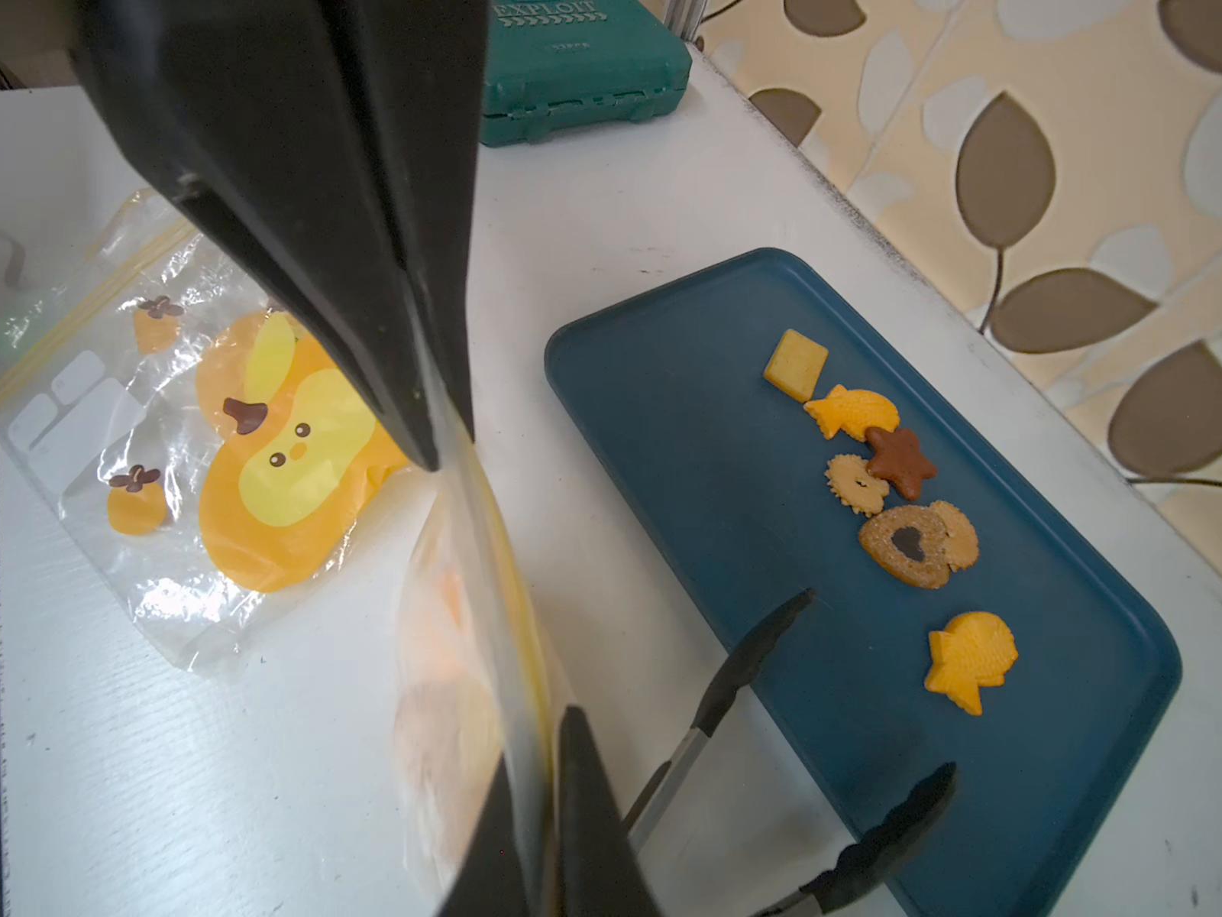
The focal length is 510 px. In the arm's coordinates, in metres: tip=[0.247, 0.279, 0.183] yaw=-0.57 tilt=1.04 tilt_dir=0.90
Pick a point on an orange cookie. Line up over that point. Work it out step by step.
Orange cookie: pixel (974, 651)
Spot straight below the gripper: (542, 744)
Error right in the picture ~ 0.280 m
Error up in the picture ~ 0.064 m
Picture right, in the arm's axes = (cos(yaw), sin(yaw)) = (cos(-0.57), sin(-0.57)) = (0.842, -0.540)
Picture up, in the arm's axes = (-sin(yaw), cos(yaw)) = (0.540, 0.842)
Move = error right * picture right + error up * picture up = 0.280 * (0.842, -0.540) + 0.064 * (0.540, 0.842) = (0.270, -0.097) m
Goal = tip + move = (0.247, 0.279) + (0.270, -0.097) = (0.517, 0.182) m
Distance to move = sqrt(0.270**2 + (-0.097)**2) = 0.287 m
Lined up before moving (within 0.02 m)? 0.287 >= 0.02, so no
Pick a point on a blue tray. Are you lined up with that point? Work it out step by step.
Blue tray: pixel (715, 453)
Spot straight below the gripper: (542, 744)
Error right in the picture ~ 0.145 m
Error up in the picture ~ 0.177 m
Picture right, in the arm's axes = (cos(yaw), sin(yaw)) = (cos(-0.57), sin(-0.57)) = (0.842, -0.540)
Picture up, in the arm's axes = (-sin(yaw), cos(yaw)) = (0.540, 0.842)
Move = error right * picture right + error up * picture up = 0.145 * (0.842, -0.540) + 0.177 * (0.540, 0.842) = (0.218, 0.071) m
Goal = tip + move = (0.247, 0.279) + (0.218, 0.071) = (0.465, 0.350) m
Distance to move = sqrt(0.218**2 + 0.071**2) = 0.229 m
Lined up (within 0.02 m)? 0.229 >= 0.02, so no
